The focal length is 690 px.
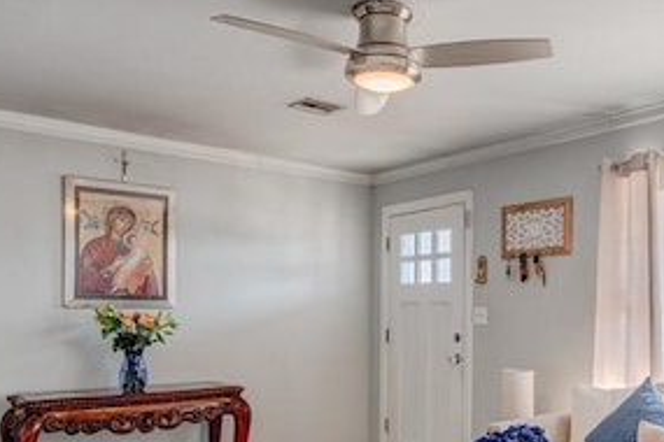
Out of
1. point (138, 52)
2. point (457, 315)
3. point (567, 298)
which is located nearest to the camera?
point (138, 52)

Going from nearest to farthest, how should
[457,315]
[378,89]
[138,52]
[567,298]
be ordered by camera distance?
[378,89]
[138,52]
[567,298]
[457,315]

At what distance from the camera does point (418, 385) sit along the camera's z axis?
207 inches

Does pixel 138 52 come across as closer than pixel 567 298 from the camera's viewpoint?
Yes

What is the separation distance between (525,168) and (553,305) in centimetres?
95

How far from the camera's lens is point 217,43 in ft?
10.7

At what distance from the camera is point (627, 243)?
11.9ft

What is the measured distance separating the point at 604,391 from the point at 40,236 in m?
3.47

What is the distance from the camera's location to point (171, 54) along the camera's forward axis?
345 cm

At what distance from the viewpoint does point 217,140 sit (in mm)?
5054

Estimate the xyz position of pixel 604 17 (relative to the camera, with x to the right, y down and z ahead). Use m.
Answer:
(1.09, -0.81, 2.69)

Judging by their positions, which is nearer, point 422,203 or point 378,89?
point 378,89

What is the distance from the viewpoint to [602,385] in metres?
3.64

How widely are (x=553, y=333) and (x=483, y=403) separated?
0.84 meters

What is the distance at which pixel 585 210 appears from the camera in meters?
4.04

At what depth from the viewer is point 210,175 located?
17.3 ft

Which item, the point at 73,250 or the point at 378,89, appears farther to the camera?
the point at 73,250

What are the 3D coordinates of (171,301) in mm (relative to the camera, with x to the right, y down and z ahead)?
(-1033, 570, 5007)

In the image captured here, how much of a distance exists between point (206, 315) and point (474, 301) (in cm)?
188

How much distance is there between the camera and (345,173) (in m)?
5.81

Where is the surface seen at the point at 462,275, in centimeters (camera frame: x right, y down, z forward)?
(96, 40, 494)

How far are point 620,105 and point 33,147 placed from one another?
3.48m

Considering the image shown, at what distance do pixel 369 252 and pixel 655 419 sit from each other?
3245 millimetres
